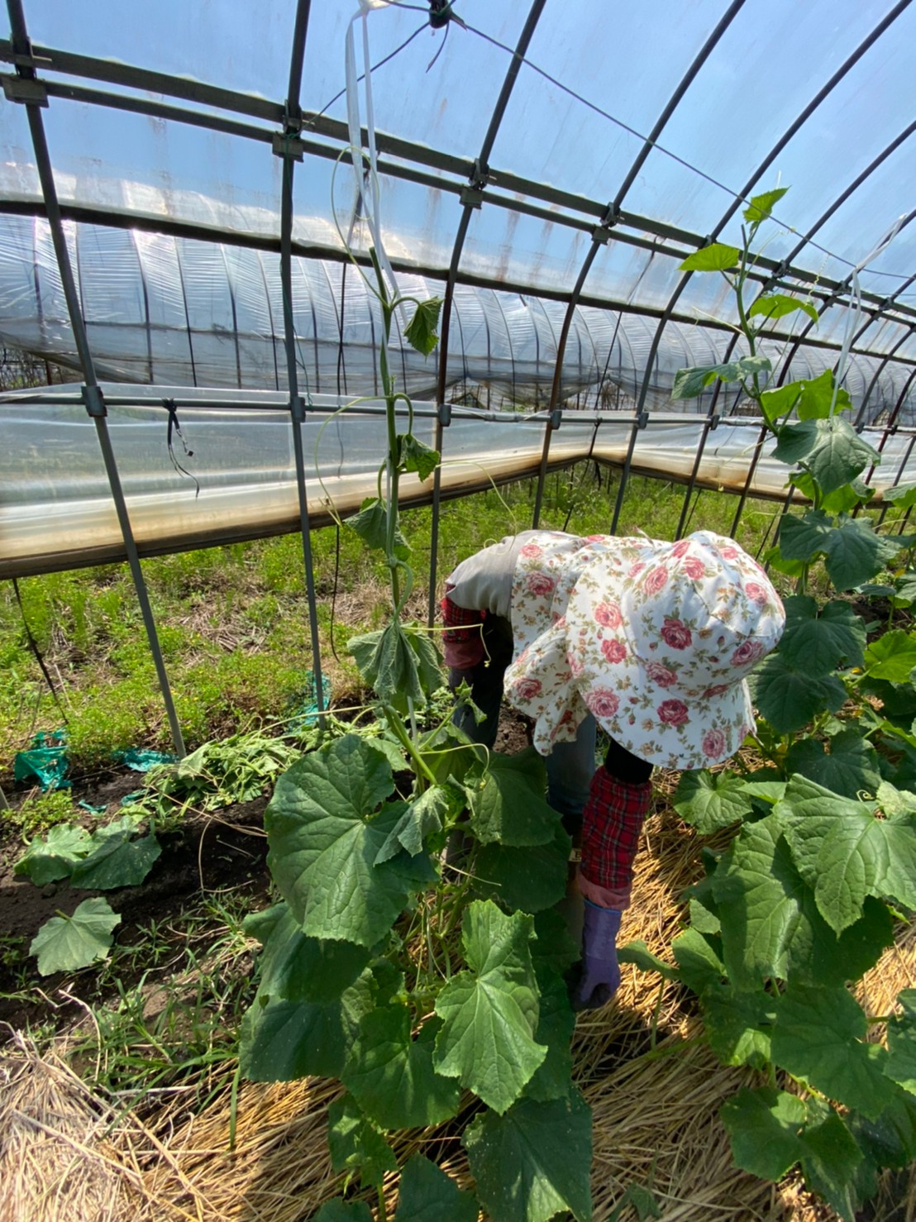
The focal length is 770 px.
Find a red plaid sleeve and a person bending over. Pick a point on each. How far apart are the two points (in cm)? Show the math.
Red plaid sleeve: pixel (612, 837), depth ≈ 119.4 cm
Person bending over: pixel (609, 677), depth ≈ 111.3 cm
Difference across the image ≈ 25.7 cm
Depth difference = 119.4 - 111.3 = 8.1 cm
Total distance = sqrt(difference across the image^2 + depth difference^2) = sqrt(25.7^2 + 8.1^2) = 26.9 cm
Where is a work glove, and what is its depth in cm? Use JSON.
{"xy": [598, 958], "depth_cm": 131.5}
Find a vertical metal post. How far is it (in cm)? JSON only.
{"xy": [627, 467], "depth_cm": 264.6}
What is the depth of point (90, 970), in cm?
147.7
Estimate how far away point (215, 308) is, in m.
2.053
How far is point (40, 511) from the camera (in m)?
1.669
